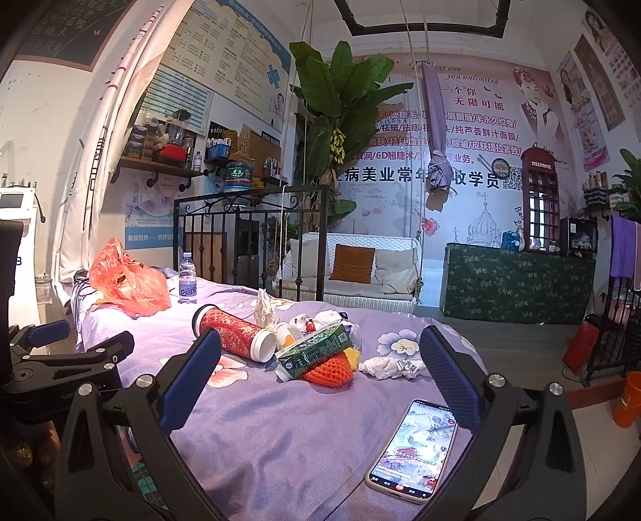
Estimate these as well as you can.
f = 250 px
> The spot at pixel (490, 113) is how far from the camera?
About 2.13 m
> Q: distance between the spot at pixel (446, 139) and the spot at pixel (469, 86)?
About 1.12 m
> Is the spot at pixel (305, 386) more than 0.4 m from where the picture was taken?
No
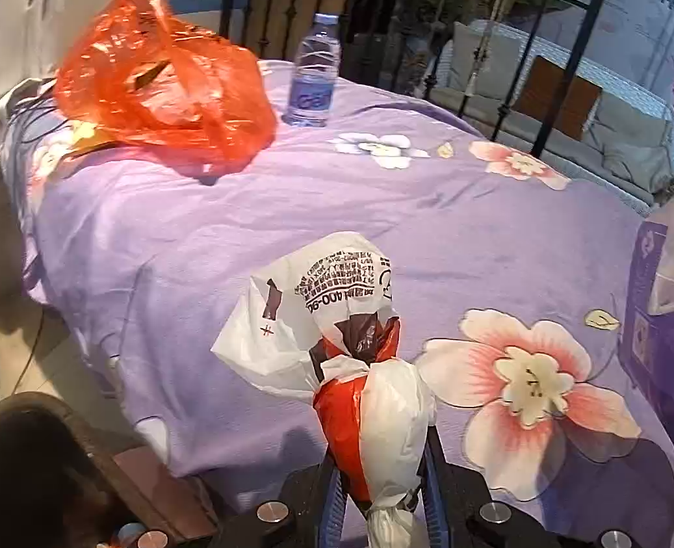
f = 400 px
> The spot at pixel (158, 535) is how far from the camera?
About 0.06 m
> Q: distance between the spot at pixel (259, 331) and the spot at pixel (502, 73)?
About 2.01 m
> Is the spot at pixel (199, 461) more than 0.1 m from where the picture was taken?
Yes
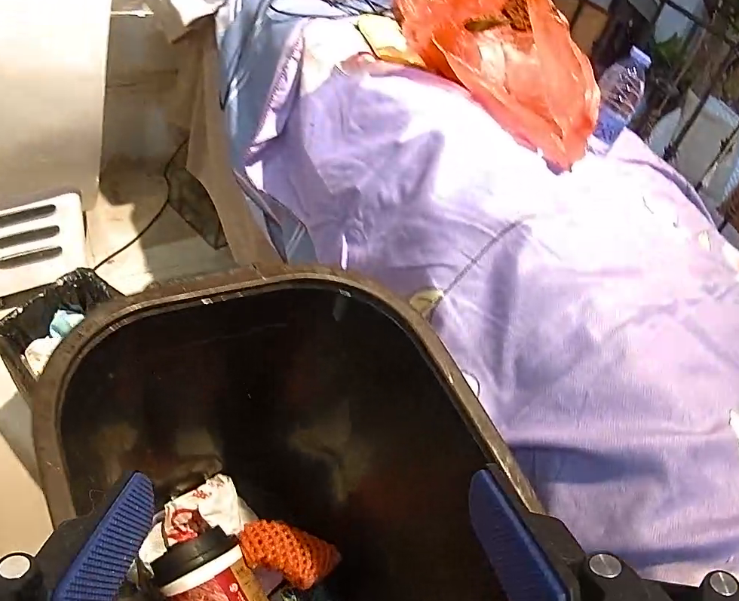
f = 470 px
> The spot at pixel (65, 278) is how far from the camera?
About 0.58 m
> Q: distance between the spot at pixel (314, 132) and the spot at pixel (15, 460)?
About 0.74 m
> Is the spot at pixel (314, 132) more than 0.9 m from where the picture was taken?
No
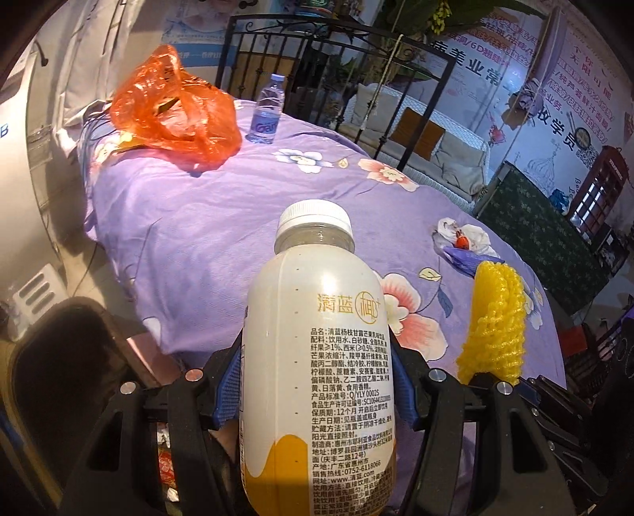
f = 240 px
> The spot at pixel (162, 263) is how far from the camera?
About 0.25 m
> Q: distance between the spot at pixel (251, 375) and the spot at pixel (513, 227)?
About 2.57 m
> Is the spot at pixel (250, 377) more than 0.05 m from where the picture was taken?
Yes
